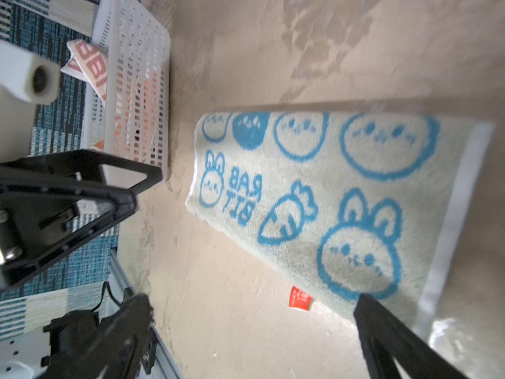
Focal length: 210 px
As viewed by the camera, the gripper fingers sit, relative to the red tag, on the left.
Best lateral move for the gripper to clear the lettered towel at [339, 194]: left.
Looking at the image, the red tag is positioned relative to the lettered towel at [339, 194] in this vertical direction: down.
